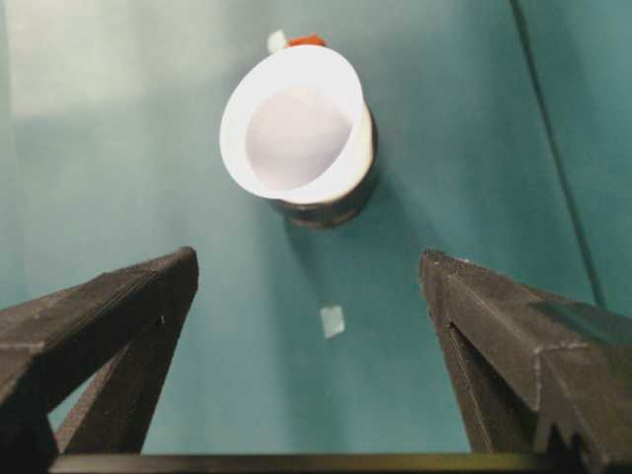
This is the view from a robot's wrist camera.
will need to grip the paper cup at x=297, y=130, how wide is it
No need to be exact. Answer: around 0.08 m
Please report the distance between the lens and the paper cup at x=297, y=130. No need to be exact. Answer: around 0.35 m
